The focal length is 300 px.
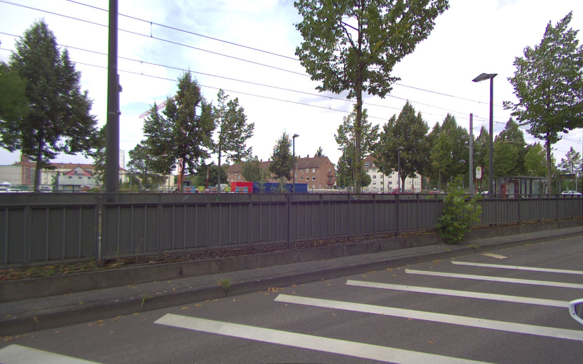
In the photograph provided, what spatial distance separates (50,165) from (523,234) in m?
30.7

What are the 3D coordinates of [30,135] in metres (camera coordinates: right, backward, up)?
(-18.04, -20.51, 3.19)

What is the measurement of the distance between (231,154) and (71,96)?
13.9 metres

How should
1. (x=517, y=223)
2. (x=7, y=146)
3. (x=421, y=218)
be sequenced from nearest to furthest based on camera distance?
1. (x=421, y=218)
2. (x=517, y=223)
3. (x=7, y=146)

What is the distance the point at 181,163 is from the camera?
27018 millimetres

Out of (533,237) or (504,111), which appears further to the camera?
(504,111)

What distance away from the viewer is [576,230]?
34.2 feet

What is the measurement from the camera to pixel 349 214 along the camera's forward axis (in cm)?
608

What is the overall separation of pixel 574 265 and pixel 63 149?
30.1 metres

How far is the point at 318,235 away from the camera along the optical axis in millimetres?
5730

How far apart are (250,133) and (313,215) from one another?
1297 cm

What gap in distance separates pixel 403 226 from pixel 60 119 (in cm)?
2822

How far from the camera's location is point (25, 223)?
355 cm

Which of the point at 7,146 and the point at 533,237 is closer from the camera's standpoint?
the point at 533,237

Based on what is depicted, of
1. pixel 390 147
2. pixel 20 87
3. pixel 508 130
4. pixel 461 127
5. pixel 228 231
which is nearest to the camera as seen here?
pixel 228 231

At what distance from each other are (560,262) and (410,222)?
113 inches

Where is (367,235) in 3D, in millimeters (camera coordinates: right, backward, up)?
(1623, -6557, -1085)

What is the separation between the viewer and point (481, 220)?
340 inches

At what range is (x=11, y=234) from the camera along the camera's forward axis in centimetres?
352

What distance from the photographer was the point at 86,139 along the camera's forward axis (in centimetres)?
2375

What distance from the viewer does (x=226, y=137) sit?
1727 cm

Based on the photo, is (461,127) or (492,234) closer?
(492,234)

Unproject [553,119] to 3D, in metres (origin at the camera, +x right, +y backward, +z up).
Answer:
(9.88, -11.38, 2.38)
